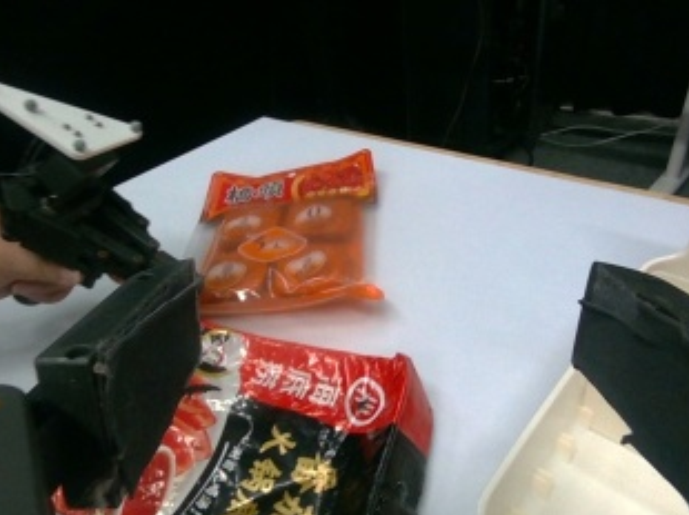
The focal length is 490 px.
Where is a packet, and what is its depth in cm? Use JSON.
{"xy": [278, 231], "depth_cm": 44.1}
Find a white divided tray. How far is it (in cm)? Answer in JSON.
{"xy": [574, 482], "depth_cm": 23.7}
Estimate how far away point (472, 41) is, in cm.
149.4
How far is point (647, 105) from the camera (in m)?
1.929
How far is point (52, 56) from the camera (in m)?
1.068
